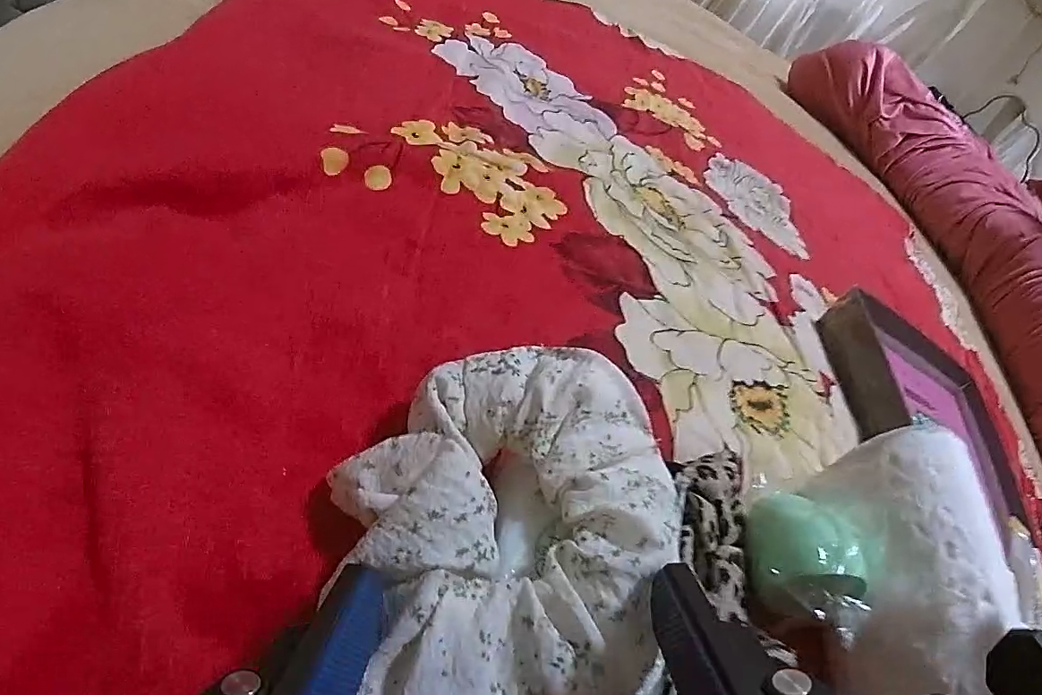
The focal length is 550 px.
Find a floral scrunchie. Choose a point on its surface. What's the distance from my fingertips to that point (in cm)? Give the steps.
Where the fingertips would meet: at (519, 574), depth: about 13.1 cm
Floral scrunchie: at (516, 522), depth: about 13.4 cm
Forward = object depth - fingertip depth = 13.4 - 13.1 = 0.3 cm
Right of the fingertips: about -0.1 cm
Down from the fingertips: about -1.2 cm
Straight-line distance = sqrt(forward^2 + right^2 + down^2) = sqrt(0.3^2 + (-0.1)^2 + (-1.2)^2) = 1.2 cm
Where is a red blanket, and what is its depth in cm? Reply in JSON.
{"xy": [78, 389], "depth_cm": 11.7}
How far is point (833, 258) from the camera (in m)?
0.43
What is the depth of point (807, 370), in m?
0.27
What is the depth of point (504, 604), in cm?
11.5
